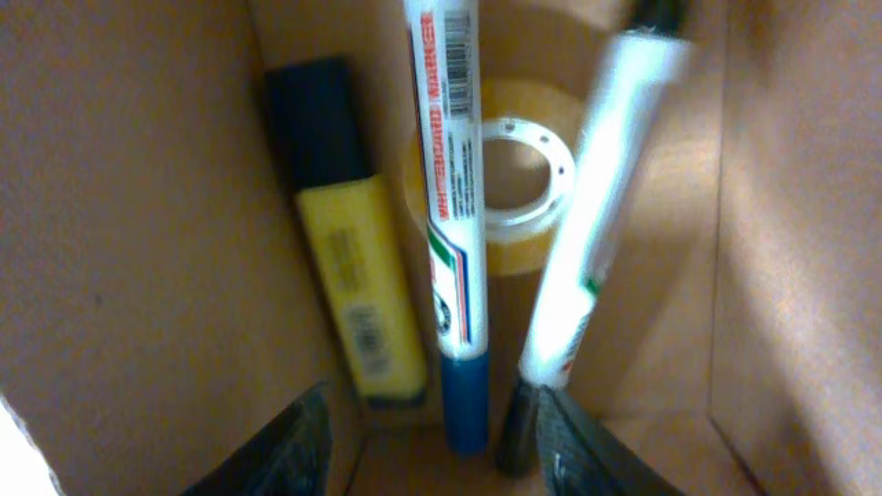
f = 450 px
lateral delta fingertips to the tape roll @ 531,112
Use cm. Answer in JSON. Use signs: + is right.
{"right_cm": 2.7}
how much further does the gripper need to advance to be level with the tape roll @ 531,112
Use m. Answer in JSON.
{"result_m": 0.060}
